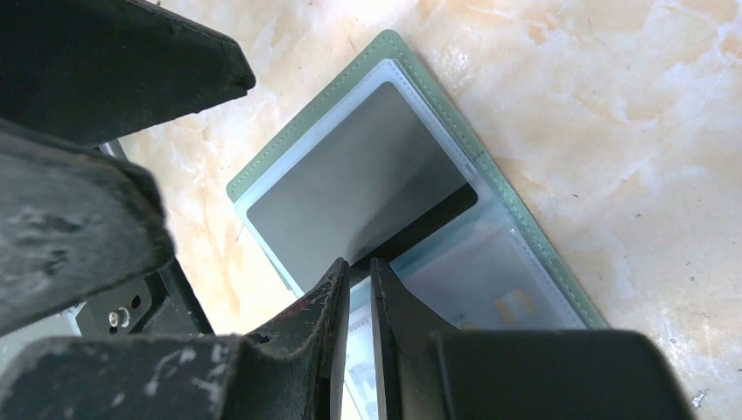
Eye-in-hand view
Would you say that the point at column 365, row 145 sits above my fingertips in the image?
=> yes
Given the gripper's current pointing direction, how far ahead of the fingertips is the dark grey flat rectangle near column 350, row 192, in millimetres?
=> approximately 28 millimetres
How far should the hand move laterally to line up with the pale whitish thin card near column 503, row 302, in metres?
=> right: 0.051 metres
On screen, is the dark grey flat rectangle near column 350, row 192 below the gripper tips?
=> no
